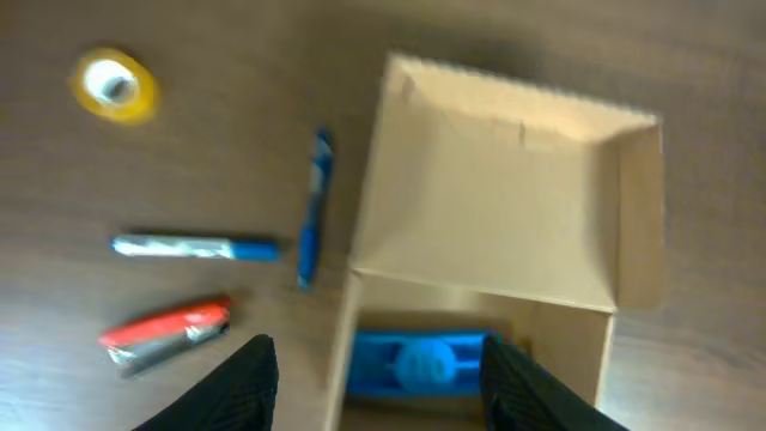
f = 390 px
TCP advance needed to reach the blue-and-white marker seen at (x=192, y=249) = 213 millimetres
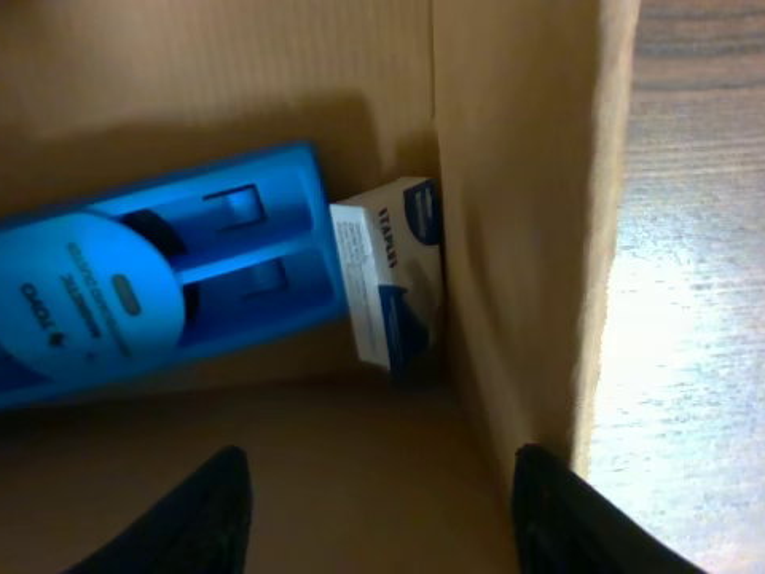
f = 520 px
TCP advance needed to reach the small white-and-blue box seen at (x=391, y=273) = 65 millimetres
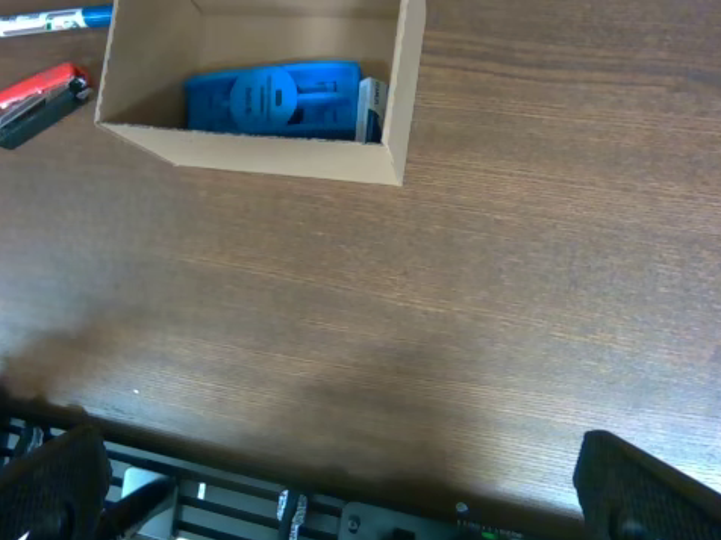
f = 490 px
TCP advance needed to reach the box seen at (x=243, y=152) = 271 millimetres
